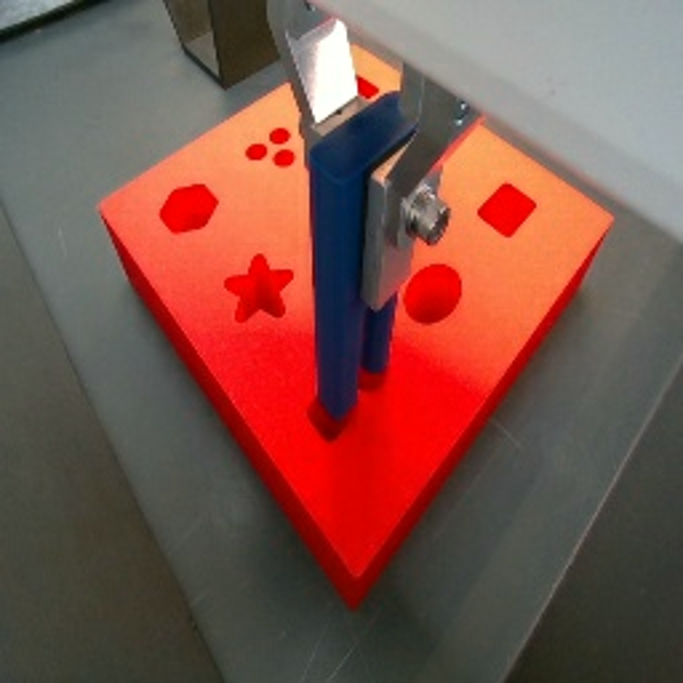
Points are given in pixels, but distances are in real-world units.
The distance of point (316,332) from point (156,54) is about 412 millimeters.
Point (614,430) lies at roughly 245 millimeters from the camera.
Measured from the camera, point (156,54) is 447 millimeters away.
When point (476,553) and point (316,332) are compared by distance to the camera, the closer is point (316,332).
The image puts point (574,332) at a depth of 278 millimeters.
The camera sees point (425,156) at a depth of 103 millimeters.
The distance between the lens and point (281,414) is 195 millimeters.
